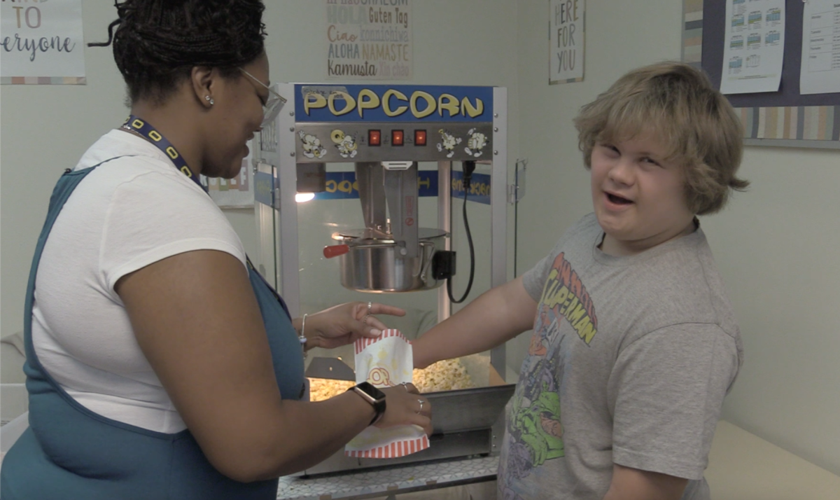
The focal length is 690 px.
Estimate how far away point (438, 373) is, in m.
1.52
